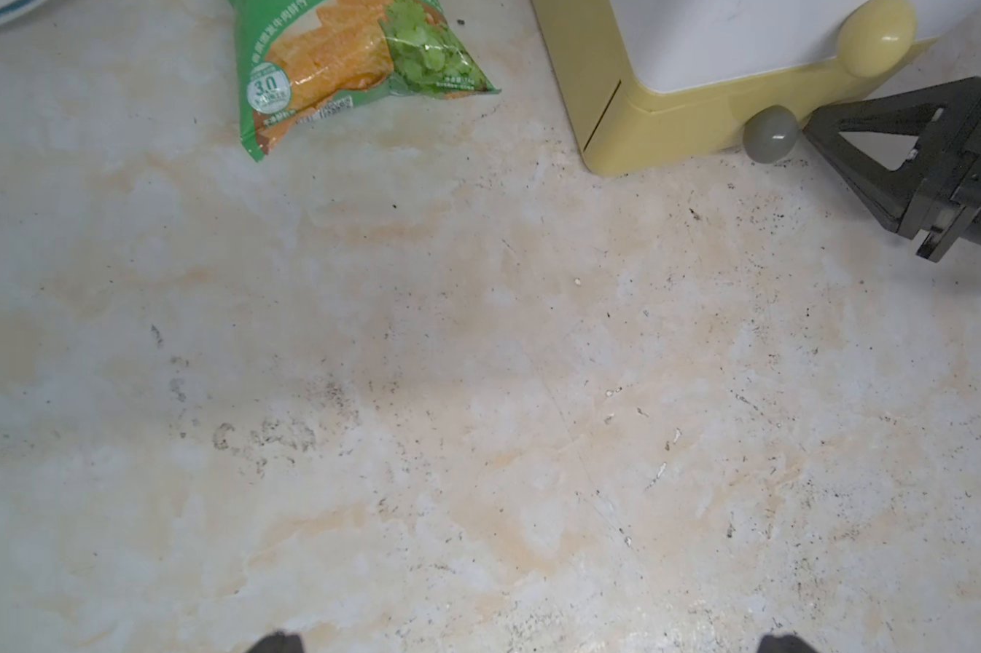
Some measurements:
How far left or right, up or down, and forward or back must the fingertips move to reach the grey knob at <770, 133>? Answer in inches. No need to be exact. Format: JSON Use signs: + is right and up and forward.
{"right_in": 6, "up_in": 3, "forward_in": 9}
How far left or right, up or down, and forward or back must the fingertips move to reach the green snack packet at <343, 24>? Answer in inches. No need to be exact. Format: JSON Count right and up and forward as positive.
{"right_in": -3, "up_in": 5, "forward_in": 8}
